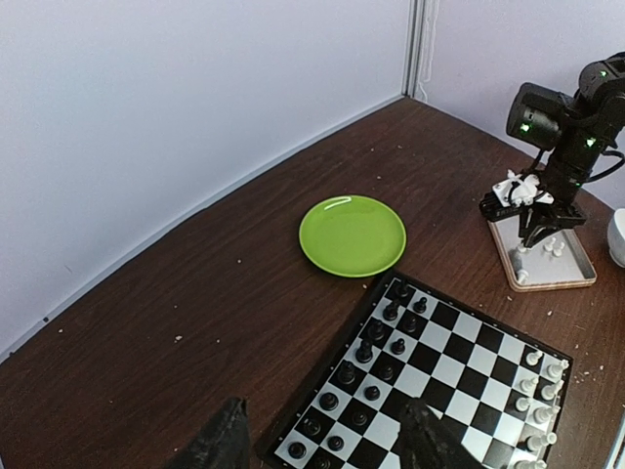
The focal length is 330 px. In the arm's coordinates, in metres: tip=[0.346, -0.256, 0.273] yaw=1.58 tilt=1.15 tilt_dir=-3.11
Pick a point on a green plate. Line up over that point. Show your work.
Green plate: at (353, 236)
Going straight down, the gripper lands at: (335, 463)
Offset right in the image ≈ 0.030 m
Offset up in the image ≈ 0.299 m
Image right, in the arm's axes = (cos(yaw), sin(yaw)) = (cos(1.58), sin(1.58)) = (-0.009, 1.000)
Image up, in the arm's axes = (-sin(yaw), cos(yaw)) = (-1.000, -0.009)
Move = offset right · image right + offset up · image up = 0.030 · (-0.009, 1.000) + 0.299 · (-1.000, -0.009) = (-0.299, 0.027) m
Goal = tip + move = (0.346, -0.256) + (-0.299, 0.027) = (0.047, -0.229) m
Distance to move = √((-0.299)² + 0.027²) = 0.300 m
Already lined up (within 0.02 m)? 0.300 ≥ 0.02, so no
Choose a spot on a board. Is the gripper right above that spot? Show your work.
Board: at (461, 362)
Going straight down, the gripper lands at: (335, 463)
Offset right in the image ≈ 0.145 m
Offset up in the image ≈ 0.102 m
Image right, in the arm's axes = (cos(yaw), sin(yaw)) = (cos(1.58), sin(1.58)) = (-0.009, 1.000)
Image up, in the arm's axes = (-sin(yaw), cos(yaw)) = (-1.000, -0.009)
Move = offset right · image right + offset up · image up = 0.145 · (-0.009, 1.000) + 0.102 · (-1.000, -0.009) = (-0.103, 0.144) m
Goal = tip + move = (0.346, -0.256) + (-0.103, 0.144) = (0.243, -0.112) m
Distance to move = √((-0.103)² + 0.144²) = 0.177 m
Lined up (within 0.02 m)? 0.177 ≥ 0.02, so no
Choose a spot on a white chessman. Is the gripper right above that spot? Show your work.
White chessman: at (543, 414)
Going straight down, the gripper lands at: (335, 463)
Offset right in the image ≈ 0.237 m
Offset up in the image ≈ 0.021 m
Image right, in the arm's axes = (cos(yaw), sin(yaw)) = (cos(1.58), sin(1.58)) = (-0.009, 1.000)
Image up, in the arm's axes = (-sin(yaw), cos(yaw)) = (-1.000, -0.009)
Move = offset right · image right + offset up · image up = 0.237 · (-0.009, 1.000) + 0.021 · (-1.000, -0.009) = (-0.023, 0.237) m
Goal = tip + move = (0.346, -0.256) + (-0.023, 0.237) = (0.323, -0.019) m
Distance to move = √((-0.023)² + 0.237²) = 0.238 m
Lined up (within 0.02 m)? 0.238 ≥ 0.02, so no
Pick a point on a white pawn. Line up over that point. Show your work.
White pawn: at (537, 442)
Going straight down, the gripper lands at: (335, 463)
Offset right in the image ≈ 0.221 m
Offset up in the image ≈ -0.009 m, after correcting for the viewing angle (in raw pixels, the point is above the landing spot)
Image right, in the arm's axes = (cos(yaw), sin(yaw)) = (cos(1.58), sin(1.58)) = (-0.009, 1.000)
Image up, in the arm's axes = (-sin(yaw), cos(yaw)) = (-1.000, -0.009)
Move = offset right · image right + offset up · image up = 0.221 · (-0.009, 1.000) + (-0.009) · (-1.000, -0.009) = (0.007, 0.221) m
Goal = tip + move = (0.346, -0.256) + (0.007, 0.221) = (0.353, -0.035) m
Distance to move = √(0.007² + 0.221²) = 0.221 m
Already lined up (within 0.02 m)? 0.221 ≥ 0.02, so no
